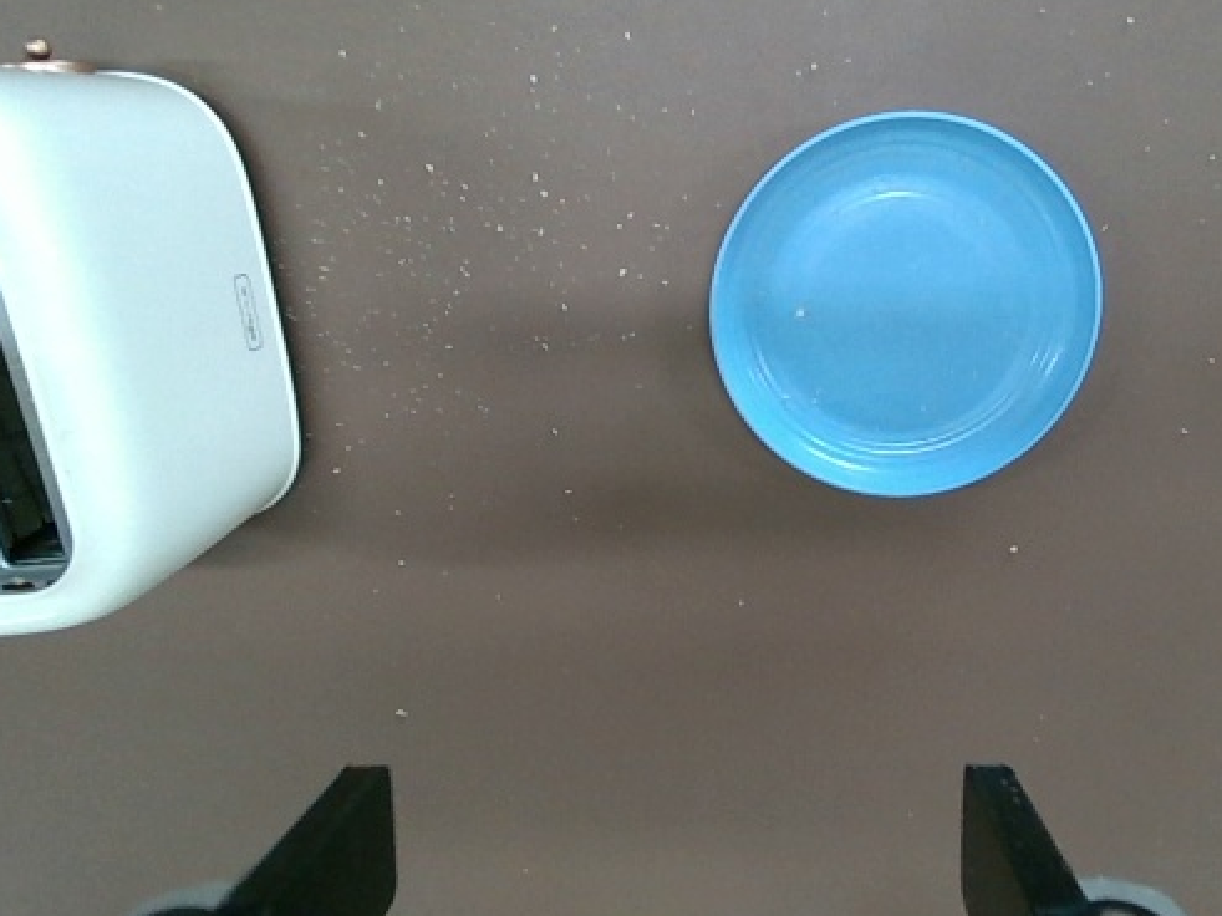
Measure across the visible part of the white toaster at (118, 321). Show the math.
True size ≈ 23.3 cm
Edge pixels: (118, 73), (118, 606)
Size in pixels = 606 − 73 = 533 px
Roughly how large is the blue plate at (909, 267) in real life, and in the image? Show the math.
True size ≈ 19.8 cm
Edge pixels: (710, 303), (1101, 303)
Size in pixels = 1101 − 710 = 391 px
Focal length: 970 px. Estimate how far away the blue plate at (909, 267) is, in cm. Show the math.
Depth = focal length × true size ÷ size in pixels = 970 × 19.8 ÷ 391 = 49.1 cm
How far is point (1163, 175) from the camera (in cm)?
49.2
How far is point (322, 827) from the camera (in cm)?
12.8
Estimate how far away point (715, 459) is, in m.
0.539
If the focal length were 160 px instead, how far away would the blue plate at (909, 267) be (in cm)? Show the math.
Depth = focal length × true size ÷ size in pixels = 160 × 19.8 ÷ 391 = 8.1 cm
